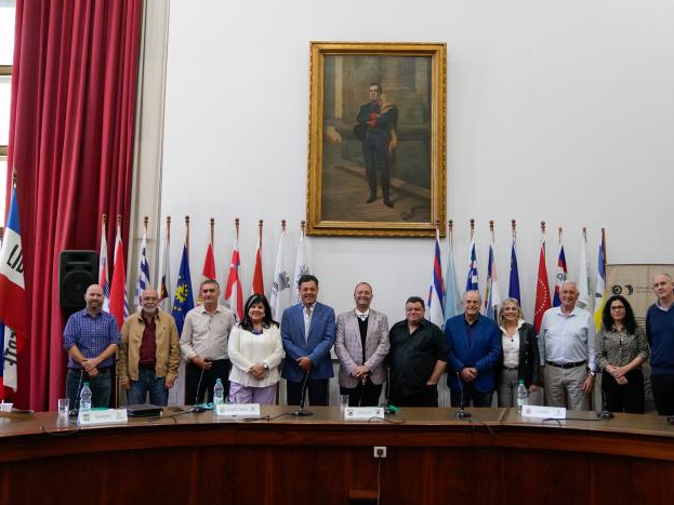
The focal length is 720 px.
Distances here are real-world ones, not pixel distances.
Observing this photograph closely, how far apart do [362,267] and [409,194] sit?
79cm

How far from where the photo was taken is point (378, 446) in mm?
3697

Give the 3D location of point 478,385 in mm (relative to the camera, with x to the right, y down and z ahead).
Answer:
(1042, 977, 5242)

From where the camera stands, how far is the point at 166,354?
18.0 feet

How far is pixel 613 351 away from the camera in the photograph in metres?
5.10

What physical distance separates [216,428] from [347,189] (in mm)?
3175

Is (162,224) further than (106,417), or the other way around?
(162,224)

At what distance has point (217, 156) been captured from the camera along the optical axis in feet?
21.7

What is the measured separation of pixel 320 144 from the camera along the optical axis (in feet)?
21.4

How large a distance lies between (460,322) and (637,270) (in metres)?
1.84

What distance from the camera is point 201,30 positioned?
22.1ft

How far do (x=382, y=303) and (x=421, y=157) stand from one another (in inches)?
53.9

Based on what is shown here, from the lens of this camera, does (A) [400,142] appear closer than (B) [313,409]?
No

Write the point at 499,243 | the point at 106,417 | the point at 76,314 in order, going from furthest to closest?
the point at 499,243 > the point at 76,314 > the point at 106,417

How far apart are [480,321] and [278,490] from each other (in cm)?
223

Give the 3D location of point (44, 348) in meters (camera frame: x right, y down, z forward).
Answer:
(-2.61, 0.86, 6.57)

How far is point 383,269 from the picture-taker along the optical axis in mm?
6413

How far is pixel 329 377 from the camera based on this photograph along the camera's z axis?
5.52 metres

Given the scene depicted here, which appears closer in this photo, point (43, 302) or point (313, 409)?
point (313, 409)

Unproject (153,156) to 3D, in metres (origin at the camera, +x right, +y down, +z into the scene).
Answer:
(-1.73, -0.91, 6.86)

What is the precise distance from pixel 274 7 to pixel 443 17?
62.1 inches

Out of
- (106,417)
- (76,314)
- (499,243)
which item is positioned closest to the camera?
(106,417)

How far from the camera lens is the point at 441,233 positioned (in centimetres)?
639
